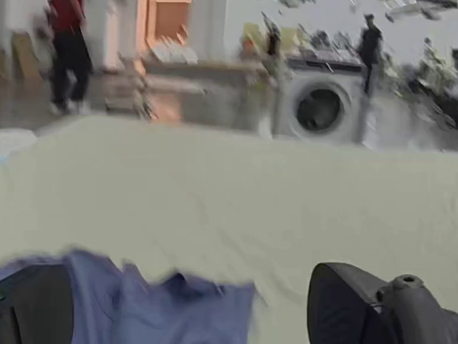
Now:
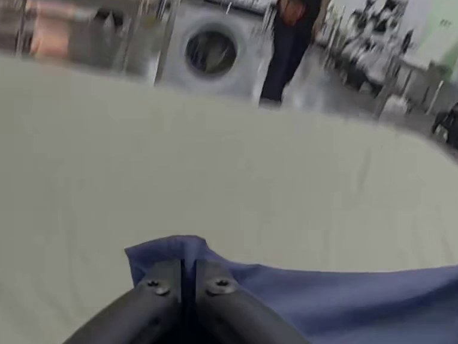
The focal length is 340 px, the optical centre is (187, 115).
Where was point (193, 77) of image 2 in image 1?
[306, 132]
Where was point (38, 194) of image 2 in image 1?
[194, 213]
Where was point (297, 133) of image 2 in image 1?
[397, 166]
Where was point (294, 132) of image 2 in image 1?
[395, 165]
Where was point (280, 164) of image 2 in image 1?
[382, 191]
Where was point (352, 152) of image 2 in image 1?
[447, 179]
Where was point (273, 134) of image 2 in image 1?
[376, 169]
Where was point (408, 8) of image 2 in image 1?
out of view
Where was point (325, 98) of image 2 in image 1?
[436, 142]
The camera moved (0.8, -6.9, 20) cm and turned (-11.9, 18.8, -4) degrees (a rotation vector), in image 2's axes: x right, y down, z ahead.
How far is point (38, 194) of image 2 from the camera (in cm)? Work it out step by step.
Match in image 1: (194, 213)
Lens distortion: too large to triangulate
Estimated depth ≈ 48.6 cm
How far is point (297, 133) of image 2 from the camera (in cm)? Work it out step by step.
Match in image 1: (397, 166)
Lens distortion: too large to triangulate
Estimated depth ≈ 98.9 cm
